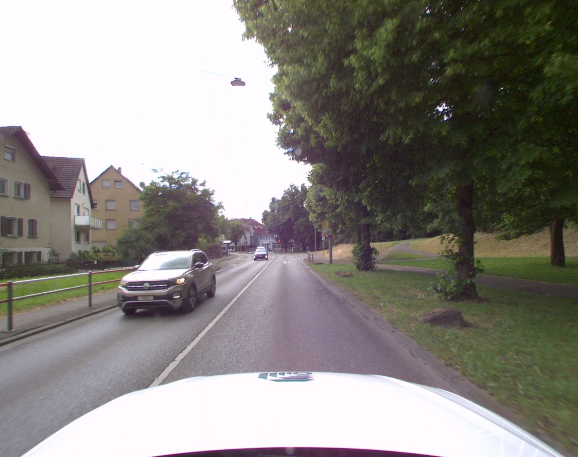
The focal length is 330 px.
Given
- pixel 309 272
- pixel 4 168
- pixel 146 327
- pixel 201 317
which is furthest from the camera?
pixel 4 168

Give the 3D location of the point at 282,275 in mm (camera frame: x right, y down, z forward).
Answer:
(-375, 2583, 18179)

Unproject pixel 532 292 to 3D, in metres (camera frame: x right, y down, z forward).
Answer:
(6.78, 1.79, 9.36)

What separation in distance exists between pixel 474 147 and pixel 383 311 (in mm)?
3504

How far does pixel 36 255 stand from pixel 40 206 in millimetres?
3836

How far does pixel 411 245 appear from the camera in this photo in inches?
1645

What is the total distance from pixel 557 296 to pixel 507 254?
25.7m

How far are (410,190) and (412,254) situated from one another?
26446mm

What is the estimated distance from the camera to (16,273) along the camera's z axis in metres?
20.7

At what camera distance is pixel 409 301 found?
7472 millimetres

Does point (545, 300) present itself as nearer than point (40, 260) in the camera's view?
Yes

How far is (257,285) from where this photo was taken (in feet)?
44.0

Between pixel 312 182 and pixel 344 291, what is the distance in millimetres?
4008

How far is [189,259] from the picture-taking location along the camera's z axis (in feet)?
33.2

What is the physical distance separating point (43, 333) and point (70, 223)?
95.9 feet

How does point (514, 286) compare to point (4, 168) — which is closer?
point (514, 286)

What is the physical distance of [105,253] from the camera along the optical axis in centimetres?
3457

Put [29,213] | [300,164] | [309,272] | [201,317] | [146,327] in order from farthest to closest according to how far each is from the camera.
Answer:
[29,213], [309,272], [300,164], [201,317], [146,327]

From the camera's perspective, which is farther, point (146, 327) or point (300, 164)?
point (300, 164)

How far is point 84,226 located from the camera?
31933 millimetres

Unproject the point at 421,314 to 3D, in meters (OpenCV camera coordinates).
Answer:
(2.37, 1.53, 5.93)

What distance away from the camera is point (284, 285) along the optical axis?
43.2ft

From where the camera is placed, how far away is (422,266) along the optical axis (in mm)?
22845
